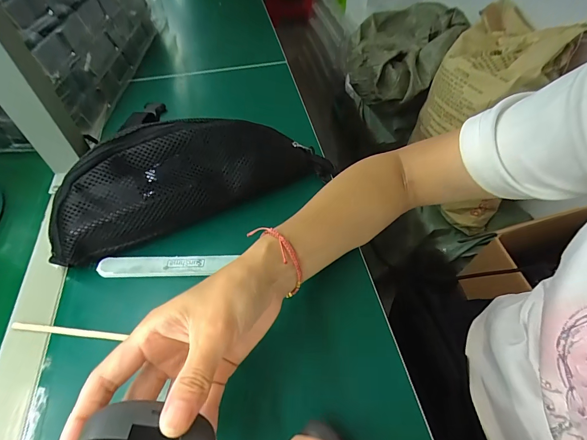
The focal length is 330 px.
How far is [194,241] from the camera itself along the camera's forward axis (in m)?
0.368

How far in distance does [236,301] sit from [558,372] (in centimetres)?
26.7

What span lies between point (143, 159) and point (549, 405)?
42.7 cm

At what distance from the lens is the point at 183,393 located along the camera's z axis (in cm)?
18.6

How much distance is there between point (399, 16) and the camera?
1179 millimetres

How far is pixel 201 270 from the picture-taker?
0.327 metres

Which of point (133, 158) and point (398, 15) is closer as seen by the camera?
point (133, 158)

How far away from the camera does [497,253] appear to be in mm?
701

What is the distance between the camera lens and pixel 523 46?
2.721 ft

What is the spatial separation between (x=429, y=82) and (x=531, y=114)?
908 millimetres

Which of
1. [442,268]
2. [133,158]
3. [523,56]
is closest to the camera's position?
[133,158]

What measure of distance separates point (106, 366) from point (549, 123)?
1.084ft

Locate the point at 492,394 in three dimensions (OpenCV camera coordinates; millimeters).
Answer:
(233, 204, 385)

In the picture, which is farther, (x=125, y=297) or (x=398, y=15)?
(x=398, y=15)

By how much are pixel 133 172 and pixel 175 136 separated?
5.4cm

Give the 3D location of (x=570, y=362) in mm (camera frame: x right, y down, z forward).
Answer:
(216, 111, 257)

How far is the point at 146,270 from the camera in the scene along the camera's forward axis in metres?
0.326

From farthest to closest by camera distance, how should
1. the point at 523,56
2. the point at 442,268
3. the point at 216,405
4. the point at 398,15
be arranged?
the point at 398,15 → the point at 442,268 → the point at 523,56 → the point at 216,405

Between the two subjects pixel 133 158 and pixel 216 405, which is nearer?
pixel 216 405

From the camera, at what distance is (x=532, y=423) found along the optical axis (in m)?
0.315

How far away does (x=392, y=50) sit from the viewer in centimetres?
107.0

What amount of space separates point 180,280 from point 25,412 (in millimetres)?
152

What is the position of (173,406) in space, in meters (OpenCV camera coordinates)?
(-0.066, 0.102, 0.180)
